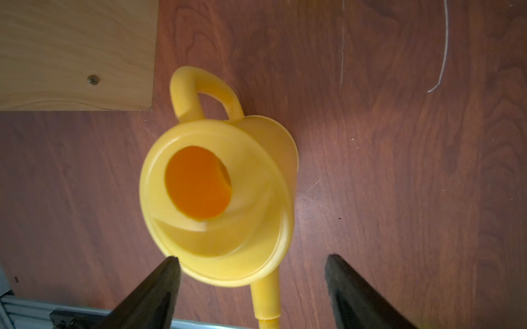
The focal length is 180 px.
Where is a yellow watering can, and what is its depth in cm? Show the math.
Pixel: (224, 247)
Edge pixels: (140, 185), (293, 207)
Apparent size = √((293 − 140)² + (207 − 185)²) = 155 px
Physical size ≈ 9.5 cm
Distance = focal length × physical size / apparent size = 180 × 9.5 / 155 = 11.0 cm
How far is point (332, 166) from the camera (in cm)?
20.2
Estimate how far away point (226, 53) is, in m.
0.204
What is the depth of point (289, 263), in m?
0.242
